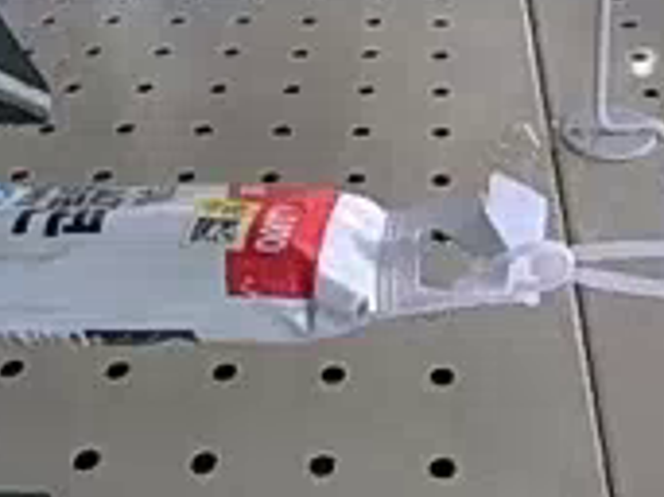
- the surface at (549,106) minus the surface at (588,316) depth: 3.4 inches.
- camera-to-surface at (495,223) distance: 4.9 inches.
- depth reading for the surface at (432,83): 13.1 inches.
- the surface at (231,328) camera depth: 4.6 inches.
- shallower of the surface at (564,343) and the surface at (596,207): The surface at (564,343).
